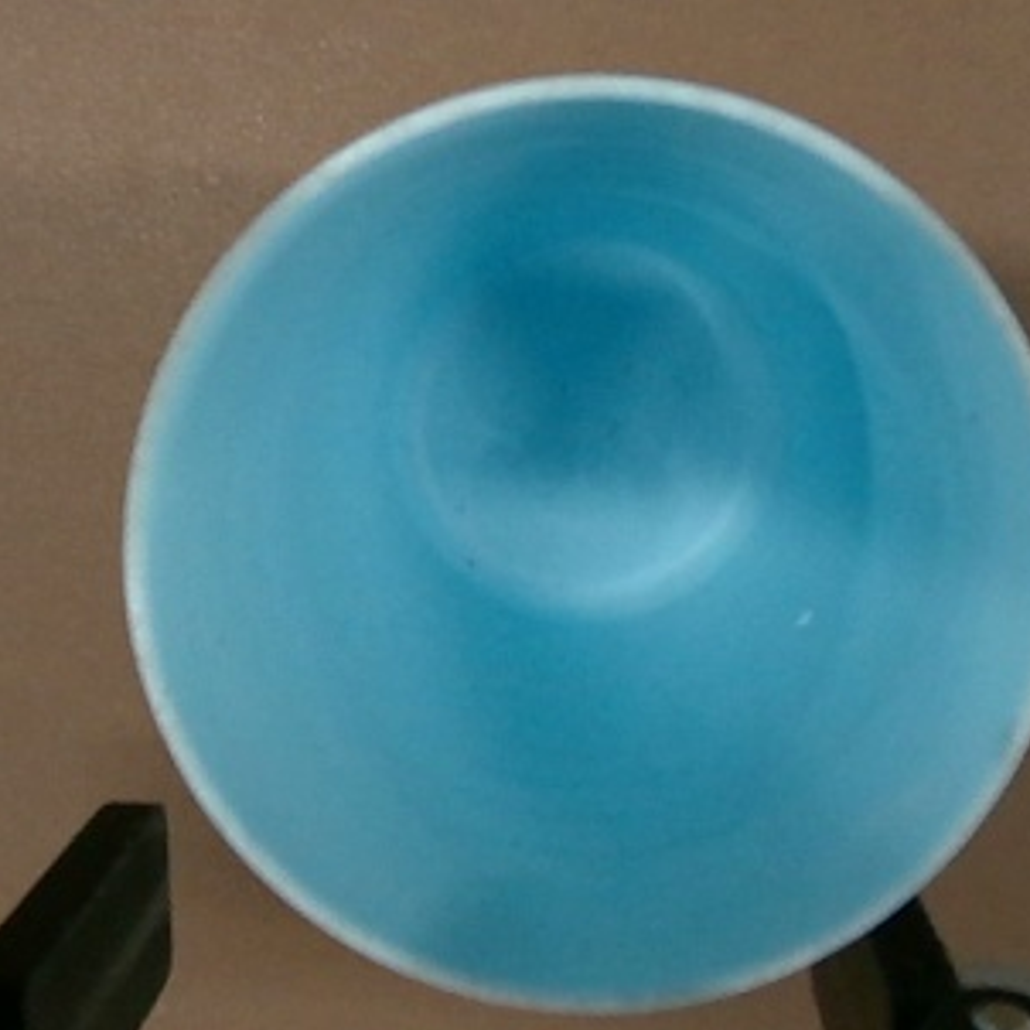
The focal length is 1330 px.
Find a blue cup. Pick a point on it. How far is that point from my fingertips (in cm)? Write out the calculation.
Where the fingertips would meet: pixel (490, 893), depth ≈ 16.4 cm
Blue cup: pixel (598, 523), depth ≈ 18.9 cm
Ahead = object depth − fingertip depth = 18.9 − 16.4 = 2.5 cm
Right of the fingertips ≈ 1.4 cm
Down from the fingertips ≈ -4.4 cm
Total distance = √(ahead² + right² + down²) = √(2.5² + 1.4² + (-4.4)²) = 5.3 cm
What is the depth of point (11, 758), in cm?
19.3
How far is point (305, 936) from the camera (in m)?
0.197
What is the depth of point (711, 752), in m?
0.145
